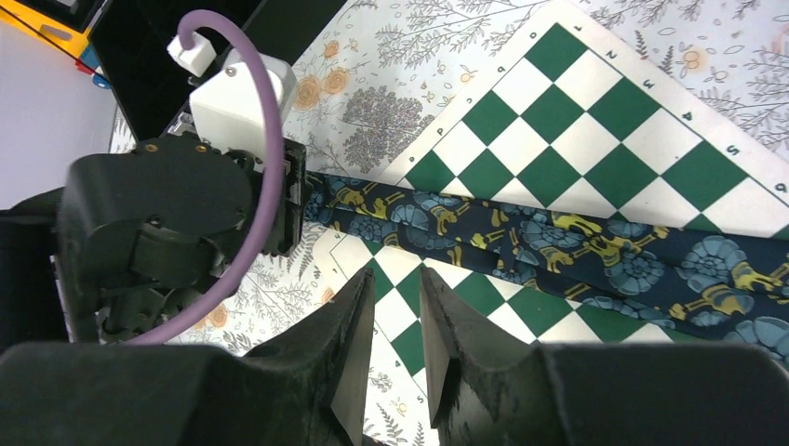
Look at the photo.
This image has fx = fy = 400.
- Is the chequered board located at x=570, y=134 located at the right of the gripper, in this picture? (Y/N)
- Y
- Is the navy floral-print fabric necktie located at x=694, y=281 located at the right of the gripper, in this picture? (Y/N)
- Y
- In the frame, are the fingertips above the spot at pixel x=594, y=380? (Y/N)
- Y
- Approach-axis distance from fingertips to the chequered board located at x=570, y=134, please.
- approximately 183 mm
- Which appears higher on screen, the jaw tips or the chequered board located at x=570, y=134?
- the chequered board located at x=570, y=134
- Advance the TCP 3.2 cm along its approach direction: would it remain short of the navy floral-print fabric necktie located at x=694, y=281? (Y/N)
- Y
